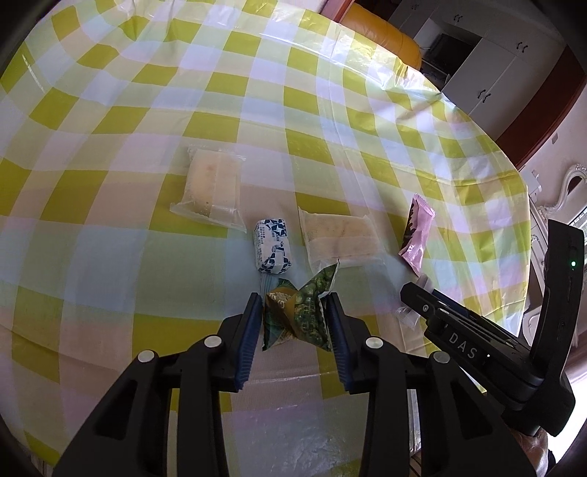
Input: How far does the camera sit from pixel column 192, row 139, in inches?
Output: 7.4in
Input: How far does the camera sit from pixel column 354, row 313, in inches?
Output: 6.2in
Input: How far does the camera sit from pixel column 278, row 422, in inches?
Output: 4.0in
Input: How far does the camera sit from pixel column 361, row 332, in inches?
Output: 3.3in
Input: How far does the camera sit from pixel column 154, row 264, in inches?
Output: 4.8in
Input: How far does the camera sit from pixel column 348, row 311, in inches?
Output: 6.2in
